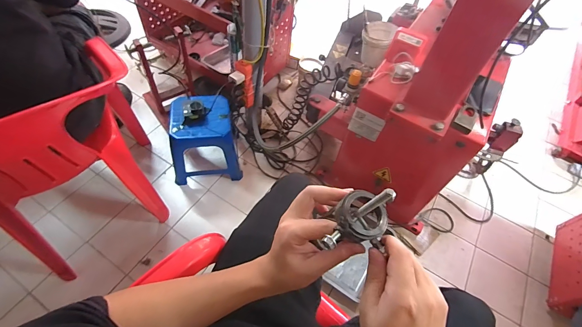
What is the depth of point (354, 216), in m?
0.259
